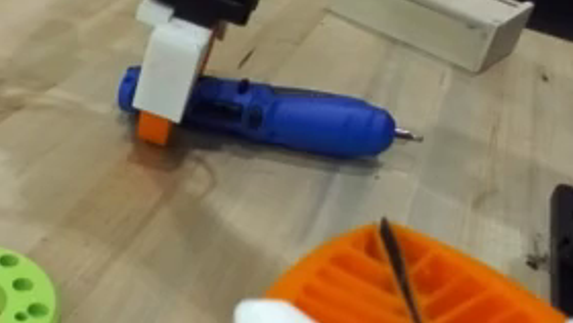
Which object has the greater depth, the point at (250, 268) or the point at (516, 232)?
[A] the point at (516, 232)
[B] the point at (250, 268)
[A] the point at (516, 232)
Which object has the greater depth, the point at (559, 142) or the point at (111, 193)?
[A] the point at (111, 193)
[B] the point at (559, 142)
[B] the point at (559, 142)
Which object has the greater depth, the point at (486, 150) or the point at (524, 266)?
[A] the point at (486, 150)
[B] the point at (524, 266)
[A] the point at (486, 150)
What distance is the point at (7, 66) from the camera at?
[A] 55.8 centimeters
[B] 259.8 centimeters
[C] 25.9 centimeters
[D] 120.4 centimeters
[A] 55.8 centimeters
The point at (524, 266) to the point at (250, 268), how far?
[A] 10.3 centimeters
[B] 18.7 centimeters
[B] 18.7 centimeters
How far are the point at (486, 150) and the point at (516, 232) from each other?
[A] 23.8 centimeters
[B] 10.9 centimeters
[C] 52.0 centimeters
[B] 10.9 centimeters
